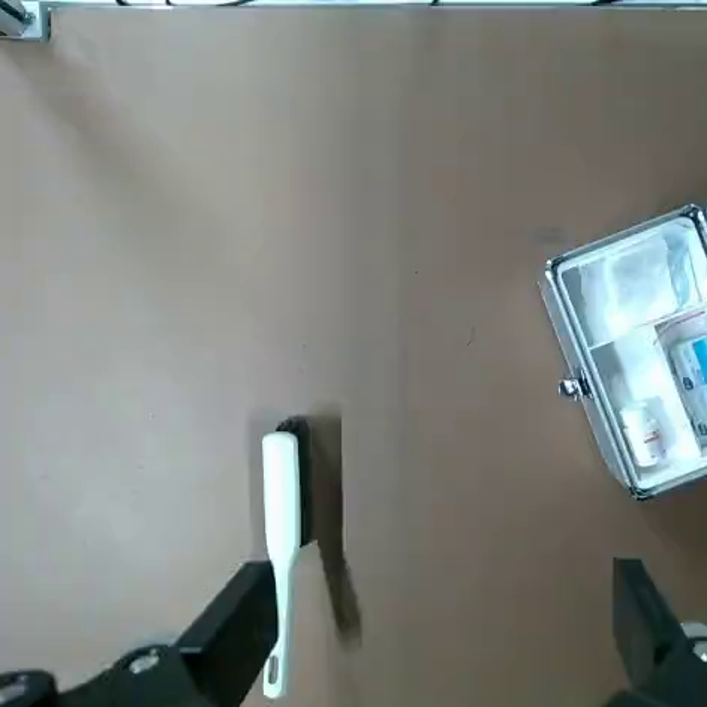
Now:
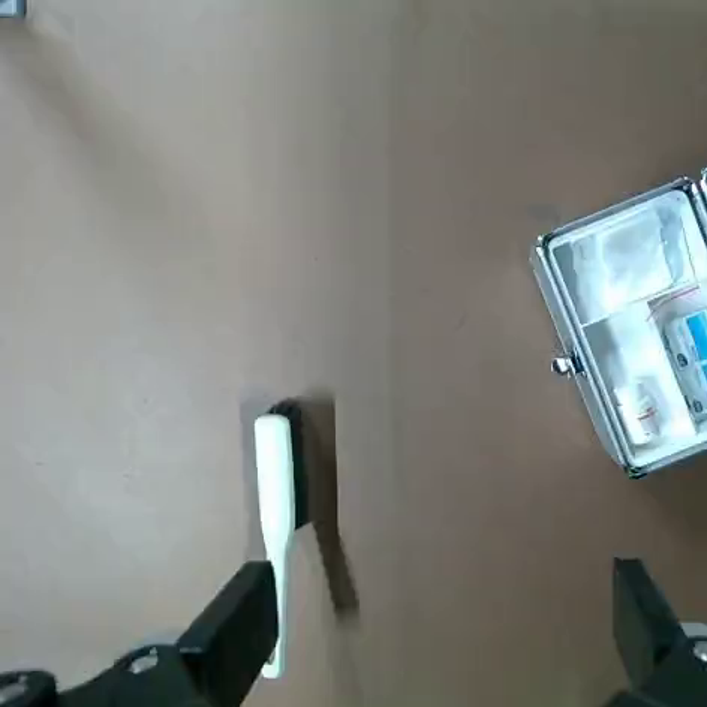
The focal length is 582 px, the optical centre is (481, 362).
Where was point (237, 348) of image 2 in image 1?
[246, 365]
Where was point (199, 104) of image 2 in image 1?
[216, 125]
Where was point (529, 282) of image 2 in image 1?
[536, 304]
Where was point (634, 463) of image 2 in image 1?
[640, 485]
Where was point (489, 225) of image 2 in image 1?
[497, 247]
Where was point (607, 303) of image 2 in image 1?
[614, 326]
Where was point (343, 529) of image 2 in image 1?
[348, 547]
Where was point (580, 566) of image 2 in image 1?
[584, 588]
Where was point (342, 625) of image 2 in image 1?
[345, 643]
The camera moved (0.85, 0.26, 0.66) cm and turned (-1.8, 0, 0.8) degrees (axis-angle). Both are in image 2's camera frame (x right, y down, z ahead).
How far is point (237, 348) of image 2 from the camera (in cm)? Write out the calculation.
In image 1: (246, 365)
Lens distortion: small
Without the rotation = (246, 365) rotated by (1.8, 0, -0.8) degrees = (246, 350)
Disparity in x = 246 - 237 = 9 px, too small to triangulate
Depth ≈ 66.9 cm
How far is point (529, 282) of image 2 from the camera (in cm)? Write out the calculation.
In image 1: (536, 304)
Lens distortion: small
Without the rotation = (536, 304) rotated by (1.8, 0, -0.8) degrees = (535, 285)
Disparity in x = 535 - 529 = 6 px, too small to triangulate
Depth ≈ 66.2 cm
